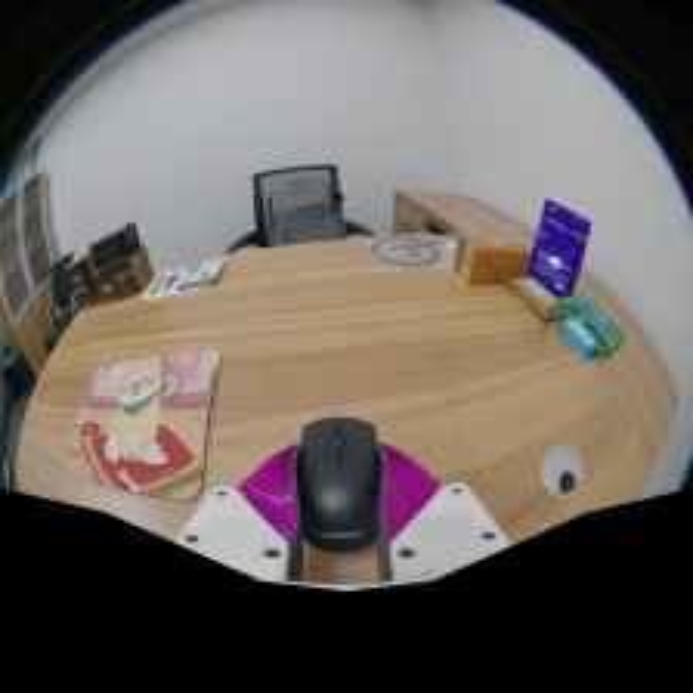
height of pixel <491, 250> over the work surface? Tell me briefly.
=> Measured up from the work surface, pixel <491, 250> is at 7.2 centimetres.
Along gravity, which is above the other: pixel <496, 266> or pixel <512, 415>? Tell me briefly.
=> The one that's higher is pixel <496, 266>.
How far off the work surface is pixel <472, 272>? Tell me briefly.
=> Measured up from the work surface, pixel <472, 272> is at 2.9 centimetres.
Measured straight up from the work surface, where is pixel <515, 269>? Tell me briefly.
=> Measured up from the work surface, pixel <515, 269> is at 3.5 centimetres.
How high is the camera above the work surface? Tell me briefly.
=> The camera is 23.4 centimetres above the work surface.
